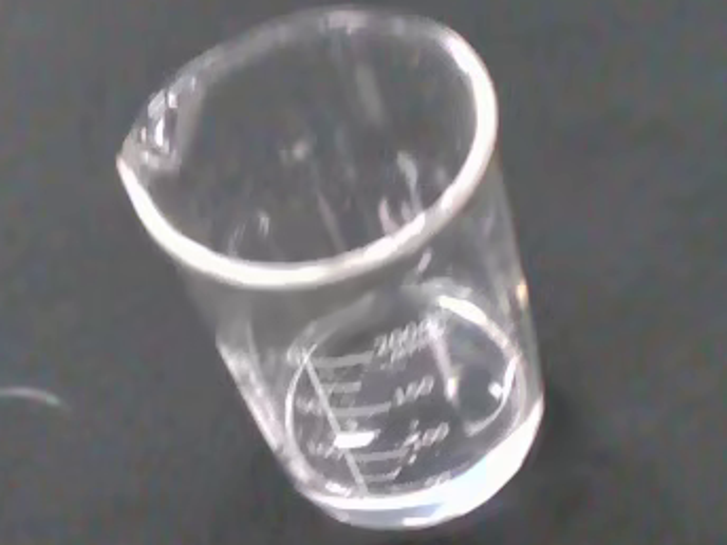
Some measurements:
Could you figure out which of pixel x=544, y=138 and pixel x=404, y=98 is farther away? -> Pixel x=544, y=138 is further.
camera to pixel x=690, y=391 distance pls
Use inches. -> It's 11.8in away.
Please compute the straight-line distance between pixel x=690, y=391 and pixel x=108, y=252. Use inches. -> Somewhere around 6.6in.
